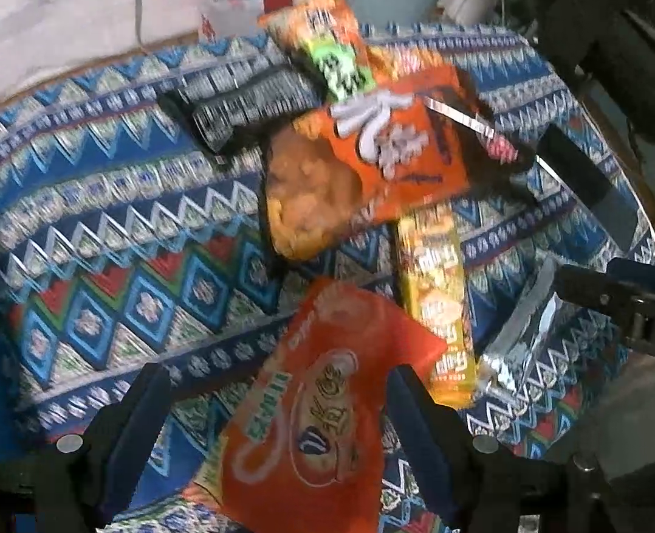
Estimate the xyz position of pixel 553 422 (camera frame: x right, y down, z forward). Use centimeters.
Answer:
(16.2, 10.5, 20.9)

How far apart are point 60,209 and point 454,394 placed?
266 mm

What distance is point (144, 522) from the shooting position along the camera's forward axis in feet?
0.461

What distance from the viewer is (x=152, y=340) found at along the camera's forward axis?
0.187 m

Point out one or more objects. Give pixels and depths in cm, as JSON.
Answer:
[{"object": "large bag", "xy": [370, 170], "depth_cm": 18.6}, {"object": "long packet", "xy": [437, 310], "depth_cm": 21.4}, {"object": "flat pouch", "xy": [315, 432], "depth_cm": 15.3}, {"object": "table", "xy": [133, 249], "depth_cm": 20.2}]

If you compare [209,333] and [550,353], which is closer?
[209,333]

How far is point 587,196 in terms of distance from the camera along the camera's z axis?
0.325 meters

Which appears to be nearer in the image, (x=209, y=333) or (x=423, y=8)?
(x=209, y=333)

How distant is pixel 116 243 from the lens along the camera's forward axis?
7.83 inches

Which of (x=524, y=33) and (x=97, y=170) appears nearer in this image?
(x=97, y=170)

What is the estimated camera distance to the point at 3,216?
181 mm

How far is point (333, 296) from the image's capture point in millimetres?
197

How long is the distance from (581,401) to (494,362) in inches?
3.86

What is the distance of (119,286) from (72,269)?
0.105 feet

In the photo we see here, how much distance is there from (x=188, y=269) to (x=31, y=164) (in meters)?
0.144

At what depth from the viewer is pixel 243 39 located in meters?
0.272

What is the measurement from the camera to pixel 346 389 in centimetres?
17.6

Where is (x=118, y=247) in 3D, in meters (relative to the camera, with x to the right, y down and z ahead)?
(-0.124, -0.012, 0.198)
